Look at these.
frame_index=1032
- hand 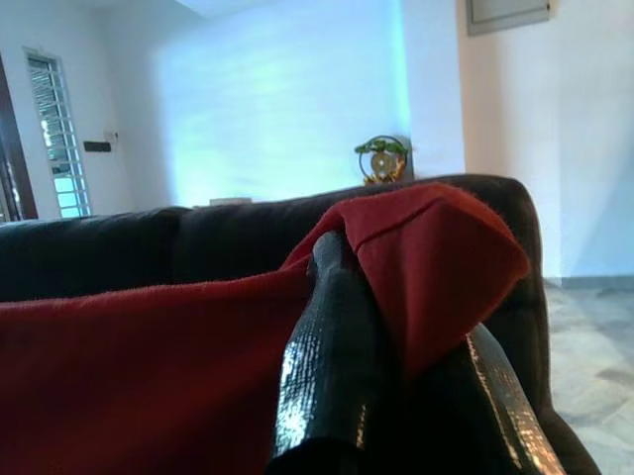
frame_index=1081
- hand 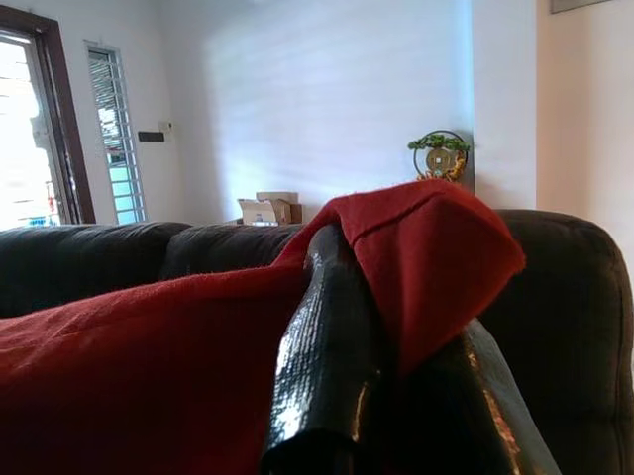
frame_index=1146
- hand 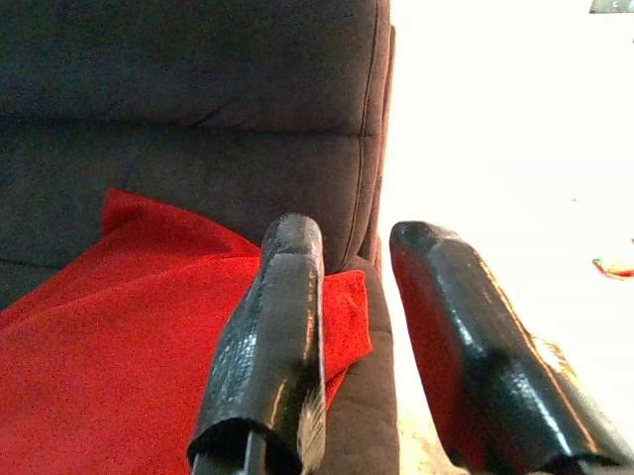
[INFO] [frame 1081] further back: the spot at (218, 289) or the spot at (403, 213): the spot at (218, 289)
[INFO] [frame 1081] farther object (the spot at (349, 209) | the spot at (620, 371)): the spot at (620, 371)
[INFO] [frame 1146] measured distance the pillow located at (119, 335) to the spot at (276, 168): 24 centimetres
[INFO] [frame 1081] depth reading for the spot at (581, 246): 39 centimetres
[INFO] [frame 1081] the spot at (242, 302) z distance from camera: 9 centimetres
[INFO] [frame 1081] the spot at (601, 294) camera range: 38 centimetres
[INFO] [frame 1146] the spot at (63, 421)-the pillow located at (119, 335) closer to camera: the spot at (63, 421)
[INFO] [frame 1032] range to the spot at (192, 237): 81 centimetres
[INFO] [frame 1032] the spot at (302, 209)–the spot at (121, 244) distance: 42 centimetres
